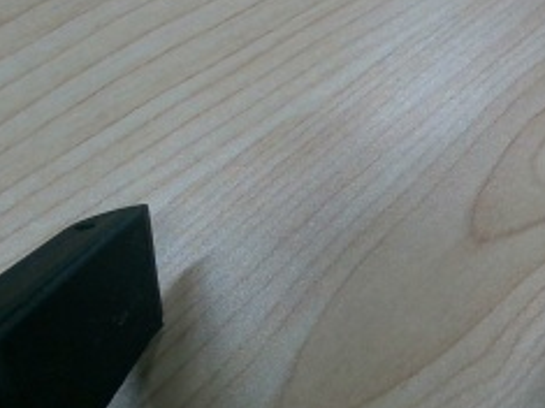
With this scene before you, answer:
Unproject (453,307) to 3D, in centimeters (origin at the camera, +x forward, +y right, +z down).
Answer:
(9.1, 3.4, 2.0)

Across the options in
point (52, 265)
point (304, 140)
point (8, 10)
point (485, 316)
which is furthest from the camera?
point (8, 10)

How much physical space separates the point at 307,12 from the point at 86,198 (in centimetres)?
6.9

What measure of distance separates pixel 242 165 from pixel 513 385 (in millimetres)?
70

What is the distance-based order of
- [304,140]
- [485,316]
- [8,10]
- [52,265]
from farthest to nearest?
1. [8,10]
2. [304,140]
3. [485,316]
4. [52,265]

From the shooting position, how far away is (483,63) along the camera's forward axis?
114 millimetres

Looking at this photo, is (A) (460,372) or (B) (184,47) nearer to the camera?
(A) (460,372)

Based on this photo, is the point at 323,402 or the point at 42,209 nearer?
the point at 323,402

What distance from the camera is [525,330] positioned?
8.7cm

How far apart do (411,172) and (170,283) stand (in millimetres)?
54

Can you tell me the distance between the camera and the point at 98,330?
0.07 m

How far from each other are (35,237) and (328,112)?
67 millimetres

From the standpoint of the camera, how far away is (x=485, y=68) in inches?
4.49

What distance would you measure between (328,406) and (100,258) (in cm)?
4.6

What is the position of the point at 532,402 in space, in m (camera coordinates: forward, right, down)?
(0.082, 0.046, 0.035)

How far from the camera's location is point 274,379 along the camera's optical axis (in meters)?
0.09

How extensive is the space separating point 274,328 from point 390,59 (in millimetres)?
69

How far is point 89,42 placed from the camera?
13.4 cm

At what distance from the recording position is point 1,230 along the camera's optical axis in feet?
0.37

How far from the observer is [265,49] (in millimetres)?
125

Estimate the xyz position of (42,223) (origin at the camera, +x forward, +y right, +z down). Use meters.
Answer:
(0.113, -0.047, 0.004)

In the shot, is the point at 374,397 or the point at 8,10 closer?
the point at 374,397

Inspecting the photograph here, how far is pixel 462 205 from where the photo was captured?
0.328 ft
